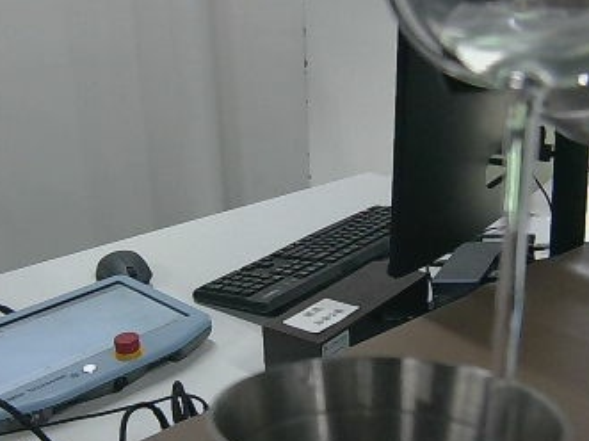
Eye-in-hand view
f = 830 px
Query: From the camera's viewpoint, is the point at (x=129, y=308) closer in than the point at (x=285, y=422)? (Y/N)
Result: N
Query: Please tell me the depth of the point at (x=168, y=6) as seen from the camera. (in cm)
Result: 251 centimetres
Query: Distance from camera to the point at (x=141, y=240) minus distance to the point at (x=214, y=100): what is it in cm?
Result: -117 centimetres
